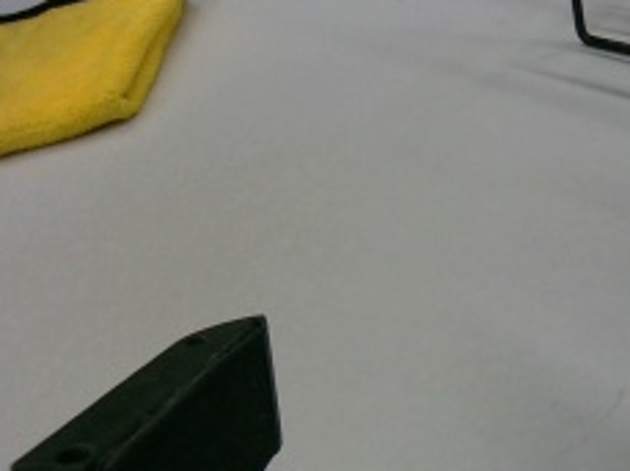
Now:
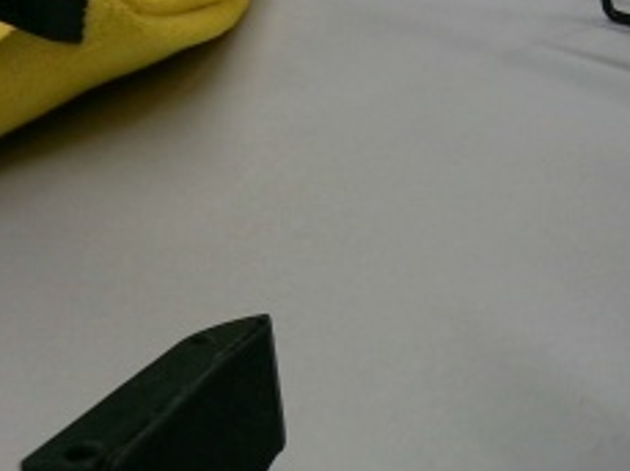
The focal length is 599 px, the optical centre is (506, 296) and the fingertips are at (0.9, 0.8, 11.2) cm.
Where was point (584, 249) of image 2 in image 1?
[558, 259]
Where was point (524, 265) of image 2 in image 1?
[499, 275]
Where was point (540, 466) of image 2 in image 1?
[517, 467]
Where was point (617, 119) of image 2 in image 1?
[591, 138]
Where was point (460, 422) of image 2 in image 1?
[440, 426]
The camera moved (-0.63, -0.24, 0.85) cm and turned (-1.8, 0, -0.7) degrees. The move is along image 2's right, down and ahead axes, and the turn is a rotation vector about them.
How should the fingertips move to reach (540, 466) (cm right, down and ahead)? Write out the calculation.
Same point in image 1: (517, 467)
Lens distortion: small
Corrected for the turn = (517, 467) rotated by (1.8, 0, 0.7) degrees = (515, 447)
Parallax in x = 515 − 540 = -25 px
Pixels from centre = 515 − 506 = 9 px
Depth = (focal length × move right − pixels from centre × move ahead) / parallax = (599 × (-0.63) − 9 × 0.85) / (-25) = (-377.37 − 7.65) / (-25) = -385.02 / (-25) = 15.4 cm
Right of the camera = (x − centre x) × depth / focal length = (540 − 506) × 15.4 / 599 = 0.9 cm
Down from the camera = (y − centre y) × depth / focal length = (466 − 296) × 15.4 / 599 = 4.4 cm
Offset = (right, down, depth) − fingertips = (0.9, 4.4, 15.4) − (0.9, 0.8, 11.2) = (0.0, 3.6, 4.2) cm
Between the fingers? no
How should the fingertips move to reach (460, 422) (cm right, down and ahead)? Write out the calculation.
Same point in image 1: (440, 426)
Lens distortion: small
Corrected for the turn = (440, 426) rotated by (1.8, 0, 0.7) degrees = (439, 406)
Parallax in x = 439 − 460 = -21 px
Pixels from centre = 439 − 506 = -67 px
Depth = (focal length × move right − pixels from centre × move ahead) / parallax = (599 × (-0.63) − (-67) × 0.85) / (-21) = (-377.37 − (-56.95)) / (-21) = -320.42 / (-21) = 15.3 cm
Right of the camera = (x − centre x) × depth / focal length = (460 − 506) × 15.3 / 599 = -1.2 cm
Down from the camera = (y − centre y) × depth / focal length = (422 − 296) × 15.3 / 599 = 3.2 cm
Offset = (right, down, depth) − fingertips = (-1.2, 3.2, 15.3) − (0.9, 0.8, 11.2) = (-2.1, 2.4, 4.1) cm
Between the fingers? no
